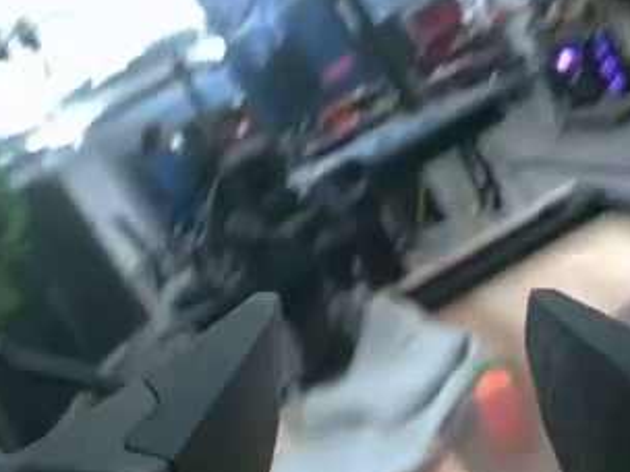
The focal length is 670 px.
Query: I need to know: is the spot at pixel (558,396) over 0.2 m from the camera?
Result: nope
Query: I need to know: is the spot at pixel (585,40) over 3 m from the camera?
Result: yep
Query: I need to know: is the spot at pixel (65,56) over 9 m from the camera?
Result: nope
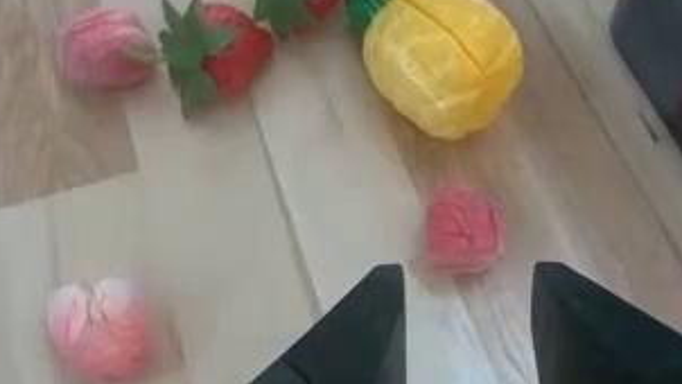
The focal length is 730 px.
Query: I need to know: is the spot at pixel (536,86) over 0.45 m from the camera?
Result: nope
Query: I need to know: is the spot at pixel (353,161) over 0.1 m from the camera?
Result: yep
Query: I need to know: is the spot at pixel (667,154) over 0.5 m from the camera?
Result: nope
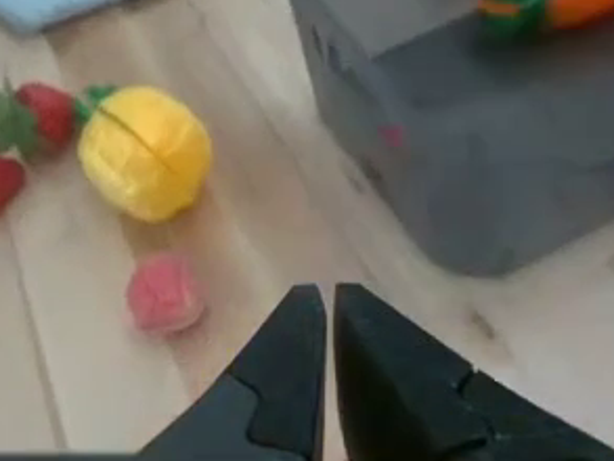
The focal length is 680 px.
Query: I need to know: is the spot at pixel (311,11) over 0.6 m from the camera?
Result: nope
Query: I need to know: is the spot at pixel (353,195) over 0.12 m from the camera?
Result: yep
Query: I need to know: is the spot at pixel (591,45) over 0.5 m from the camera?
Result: nope
